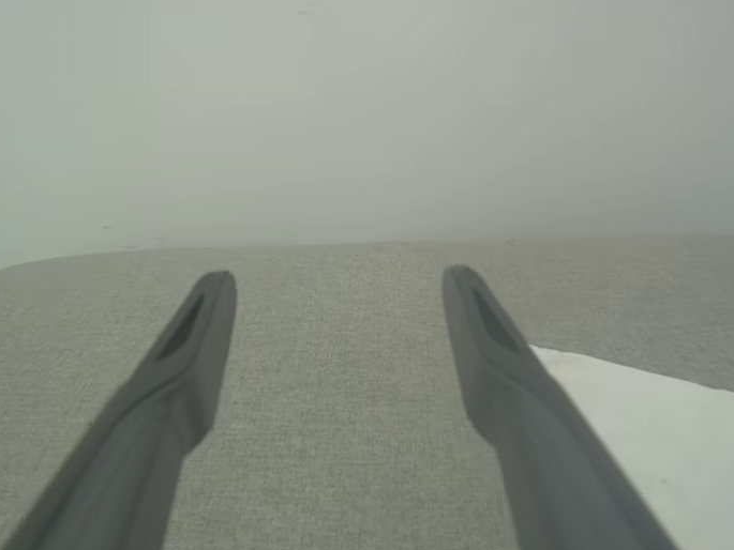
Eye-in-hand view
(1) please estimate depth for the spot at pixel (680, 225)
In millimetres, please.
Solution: roughly 570 mm
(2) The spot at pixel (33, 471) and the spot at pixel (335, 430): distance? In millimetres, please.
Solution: roughly 138 mm
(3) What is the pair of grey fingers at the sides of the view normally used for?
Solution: Gripping and holding objects
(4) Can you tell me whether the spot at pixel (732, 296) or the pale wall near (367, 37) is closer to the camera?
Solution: the spot at pixel (732, 296)
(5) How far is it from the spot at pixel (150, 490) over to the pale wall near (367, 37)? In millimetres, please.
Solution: roughly 497 mm
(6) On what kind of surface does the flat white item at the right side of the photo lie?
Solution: A grey, fabric-like surface
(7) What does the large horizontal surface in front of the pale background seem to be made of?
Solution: It seems to be made of, or covered with, woven grey fabric.
